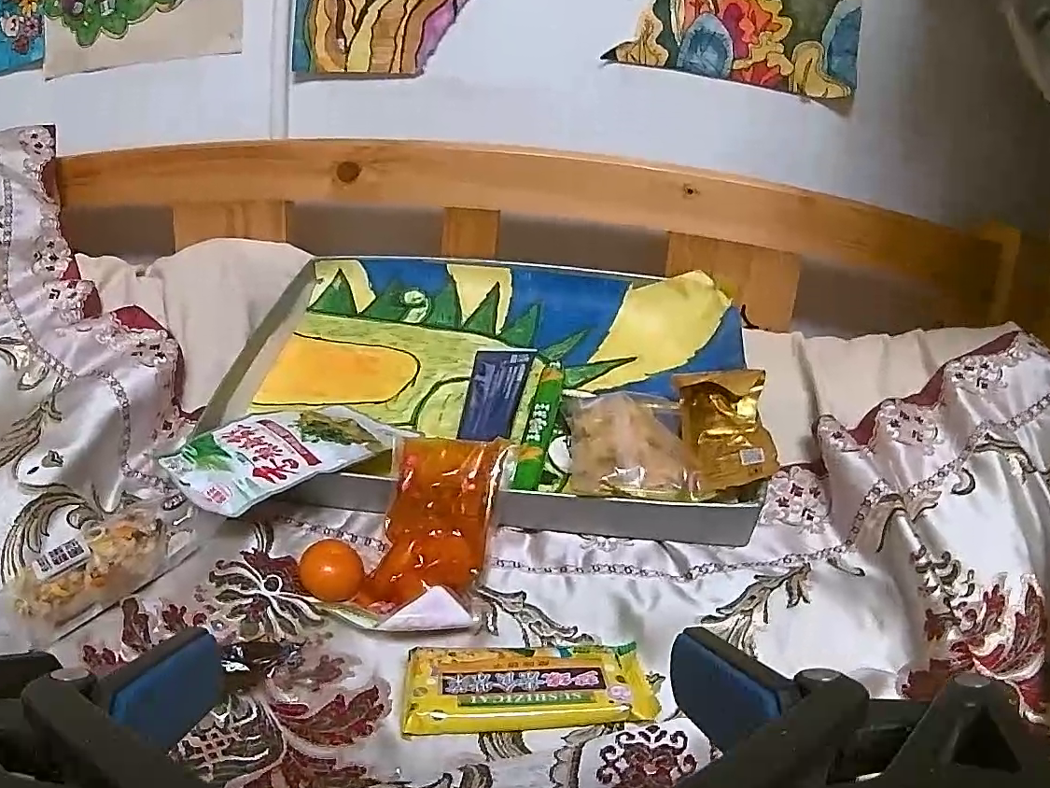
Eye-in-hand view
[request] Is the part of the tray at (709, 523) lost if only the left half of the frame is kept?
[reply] Yes
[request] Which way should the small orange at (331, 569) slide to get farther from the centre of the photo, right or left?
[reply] Left
